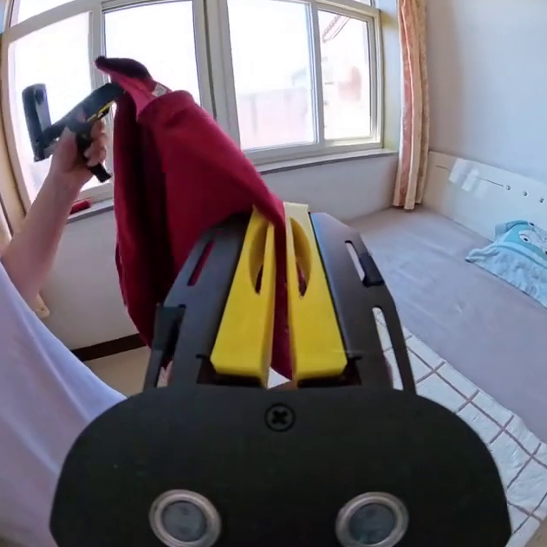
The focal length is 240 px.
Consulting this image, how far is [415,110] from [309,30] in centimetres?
115.0

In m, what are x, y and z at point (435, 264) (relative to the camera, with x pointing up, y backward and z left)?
(0.026, -1.431, -1.099)

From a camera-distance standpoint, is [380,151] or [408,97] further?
[380,151]

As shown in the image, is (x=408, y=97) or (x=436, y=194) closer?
(x=408, y=97)

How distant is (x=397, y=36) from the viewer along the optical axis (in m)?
1.34

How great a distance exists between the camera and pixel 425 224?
6.174 feet

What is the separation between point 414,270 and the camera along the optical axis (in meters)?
1.43

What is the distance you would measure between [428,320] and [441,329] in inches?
3.49

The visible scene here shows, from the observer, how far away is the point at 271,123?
5.457 ft

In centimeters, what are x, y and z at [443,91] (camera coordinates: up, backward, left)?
(164.4, -148.8, -160.4)

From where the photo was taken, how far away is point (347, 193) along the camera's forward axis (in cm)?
194.1

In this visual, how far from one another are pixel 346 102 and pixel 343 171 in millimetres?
731

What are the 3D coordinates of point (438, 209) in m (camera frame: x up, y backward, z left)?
(0.594, -2.030, -1.657)

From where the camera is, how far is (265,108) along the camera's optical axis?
1580mm

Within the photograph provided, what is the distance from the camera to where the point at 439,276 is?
134.7 cm

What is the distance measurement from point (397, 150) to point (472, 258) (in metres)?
1.28

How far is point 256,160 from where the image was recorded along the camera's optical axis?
5.619 ft

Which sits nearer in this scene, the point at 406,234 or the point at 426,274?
the point at 426,274

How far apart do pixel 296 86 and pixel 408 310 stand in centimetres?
182.7

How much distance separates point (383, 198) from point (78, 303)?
2.81m

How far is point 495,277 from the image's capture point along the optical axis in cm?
121.8
